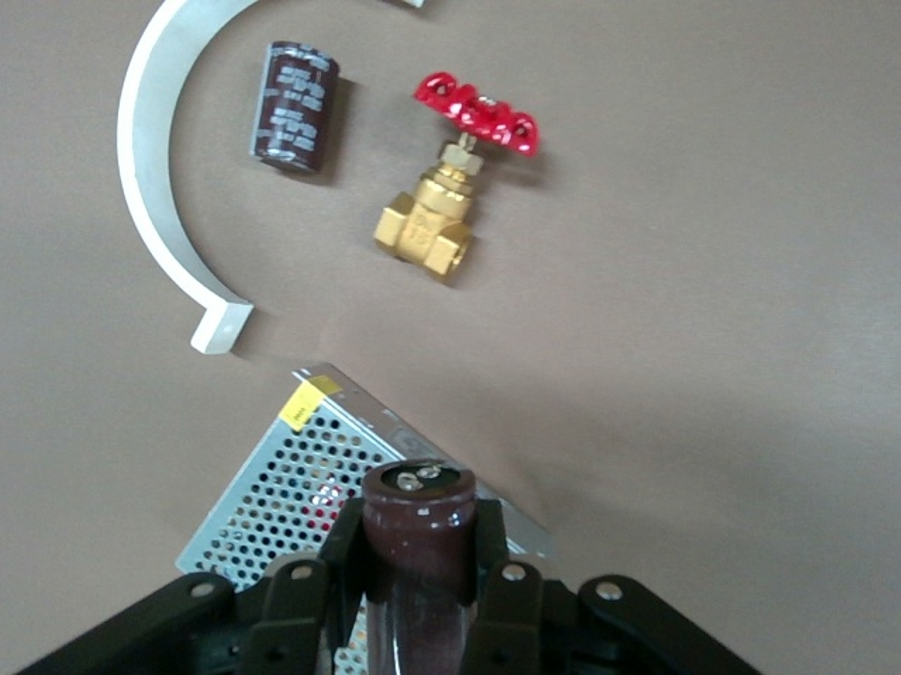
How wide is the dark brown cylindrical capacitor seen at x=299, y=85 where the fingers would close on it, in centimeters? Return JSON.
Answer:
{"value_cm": 2.8}
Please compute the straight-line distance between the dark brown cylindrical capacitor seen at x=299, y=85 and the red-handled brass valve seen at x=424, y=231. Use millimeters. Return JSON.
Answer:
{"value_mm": 77}
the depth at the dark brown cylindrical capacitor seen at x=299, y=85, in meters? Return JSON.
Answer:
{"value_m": 0.217}
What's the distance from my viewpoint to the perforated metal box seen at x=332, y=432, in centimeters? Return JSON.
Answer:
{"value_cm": 21.3}
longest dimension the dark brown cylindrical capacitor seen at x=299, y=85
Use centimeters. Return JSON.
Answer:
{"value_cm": 4.9}
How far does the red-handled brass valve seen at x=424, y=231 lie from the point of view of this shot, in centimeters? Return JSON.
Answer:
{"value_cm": 21.9}
